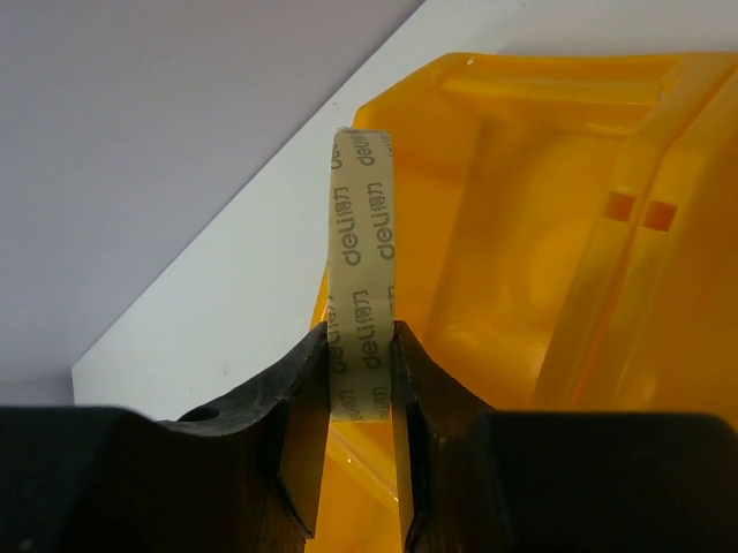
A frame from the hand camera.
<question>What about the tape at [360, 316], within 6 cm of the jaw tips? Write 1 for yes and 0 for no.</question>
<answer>1</answer>
